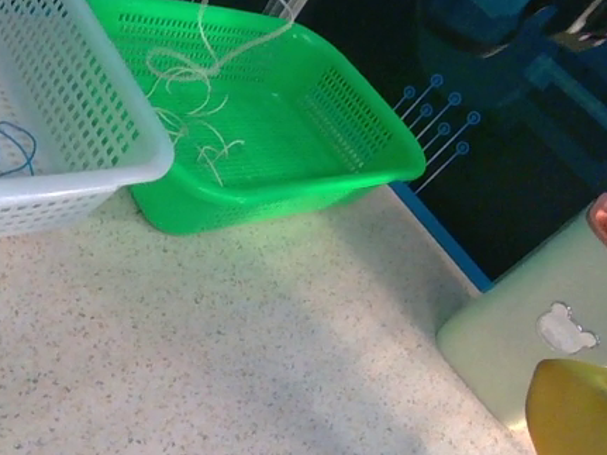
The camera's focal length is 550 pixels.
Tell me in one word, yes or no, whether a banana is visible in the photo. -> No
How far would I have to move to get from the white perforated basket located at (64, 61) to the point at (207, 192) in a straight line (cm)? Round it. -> 18 centimetres
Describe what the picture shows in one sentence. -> A white perforated basket and a green one holding pale strings sit on a speckled countertop, with a dark panel with blue markings and a pale green object with a bear-shaped emblem to the right.
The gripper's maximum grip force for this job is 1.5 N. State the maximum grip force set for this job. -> 1.5 N
